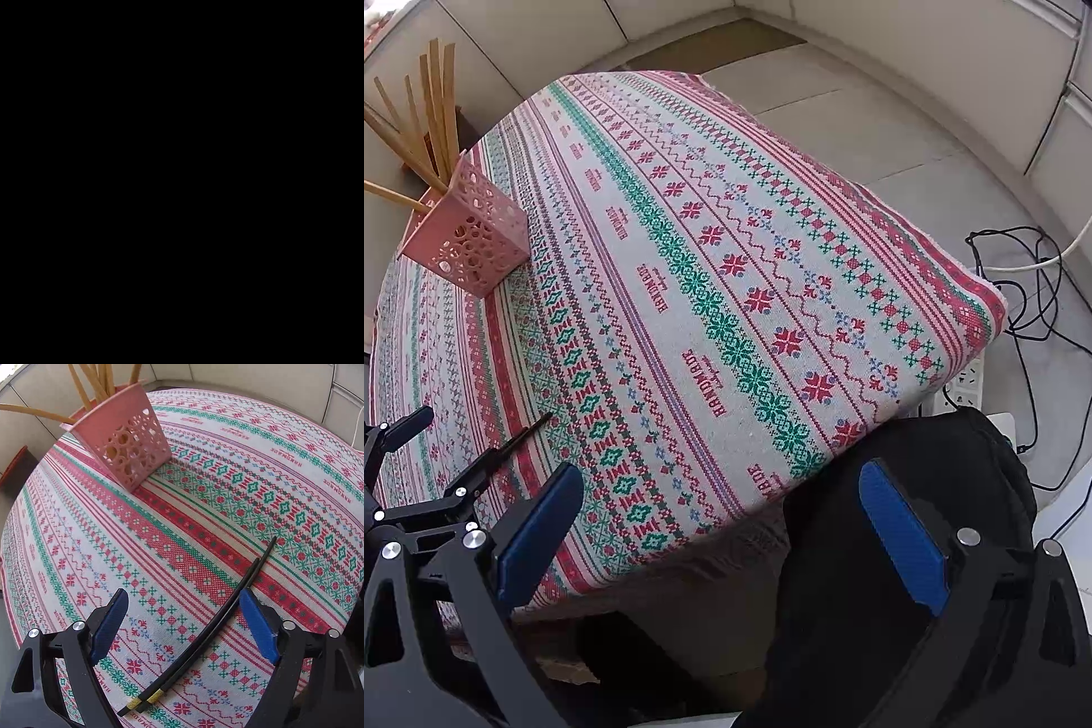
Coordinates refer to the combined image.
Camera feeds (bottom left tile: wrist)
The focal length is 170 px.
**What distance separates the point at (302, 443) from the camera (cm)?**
15.4 centimetres.

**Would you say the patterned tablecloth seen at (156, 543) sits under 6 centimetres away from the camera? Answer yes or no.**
No.

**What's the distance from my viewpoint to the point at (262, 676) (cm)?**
9.5 centimetres.

